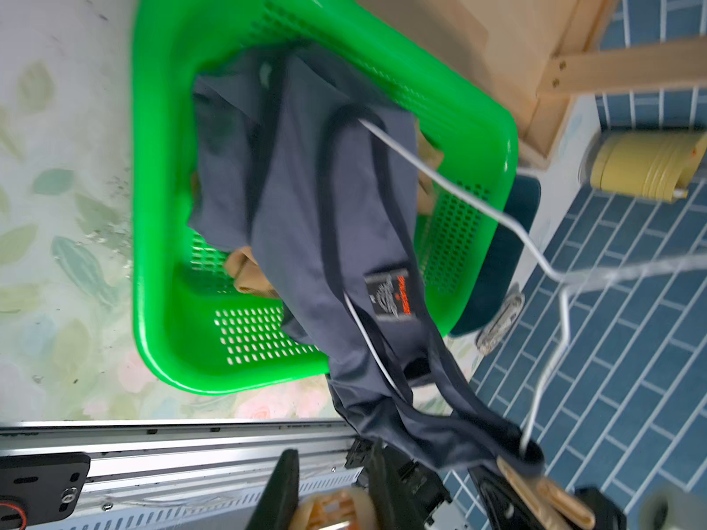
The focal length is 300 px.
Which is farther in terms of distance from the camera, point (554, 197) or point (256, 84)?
point (554, 197)

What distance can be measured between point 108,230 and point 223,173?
0.12 meters

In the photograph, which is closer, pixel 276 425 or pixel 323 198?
pixel 323 198

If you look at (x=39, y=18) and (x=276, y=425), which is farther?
(x=276, y=425)

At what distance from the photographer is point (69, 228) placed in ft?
0.70

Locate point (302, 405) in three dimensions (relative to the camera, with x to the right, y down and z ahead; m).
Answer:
(-0.079, 0.200, 0.434)

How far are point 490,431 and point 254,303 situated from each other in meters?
0.24

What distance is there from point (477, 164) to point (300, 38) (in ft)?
0.78

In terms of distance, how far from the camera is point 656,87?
1.345ft

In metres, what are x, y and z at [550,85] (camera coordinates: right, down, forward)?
(0.292, -0.249, 0.484)

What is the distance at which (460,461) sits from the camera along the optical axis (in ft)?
0.71

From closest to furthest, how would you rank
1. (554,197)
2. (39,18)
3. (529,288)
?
(39,18)
(554,197)
(529,288)

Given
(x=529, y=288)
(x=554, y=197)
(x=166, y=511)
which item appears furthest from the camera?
(x=529, y=288)

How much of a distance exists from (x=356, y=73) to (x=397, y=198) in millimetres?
81

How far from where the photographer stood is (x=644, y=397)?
0.63 m

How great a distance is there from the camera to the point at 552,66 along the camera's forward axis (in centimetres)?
48.2

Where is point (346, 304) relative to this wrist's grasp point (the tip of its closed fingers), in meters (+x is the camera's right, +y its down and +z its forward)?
(0.001, -0.030, 0.110)

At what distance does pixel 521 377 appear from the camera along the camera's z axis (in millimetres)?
776

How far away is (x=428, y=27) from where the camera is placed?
340 millimetres

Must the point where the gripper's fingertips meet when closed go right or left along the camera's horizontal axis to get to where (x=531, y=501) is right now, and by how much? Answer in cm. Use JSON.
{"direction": "right", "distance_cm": 12.8}

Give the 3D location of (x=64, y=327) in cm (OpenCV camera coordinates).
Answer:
(-24.3, 4.8, 22.8)

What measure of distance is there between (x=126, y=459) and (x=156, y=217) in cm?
29.3

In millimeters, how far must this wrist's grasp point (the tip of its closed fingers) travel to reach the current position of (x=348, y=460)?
542

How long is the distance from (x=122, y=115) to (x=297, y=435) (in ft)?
1.42

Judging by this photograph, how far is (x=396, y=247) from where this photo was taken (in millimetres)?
206

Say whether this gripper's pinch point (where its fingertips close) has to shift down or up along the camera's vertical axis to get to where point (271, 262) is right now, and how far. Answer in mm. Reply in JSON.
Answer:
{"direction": "up", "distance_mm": 57}

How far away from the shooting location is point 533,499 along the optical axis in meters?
0.20
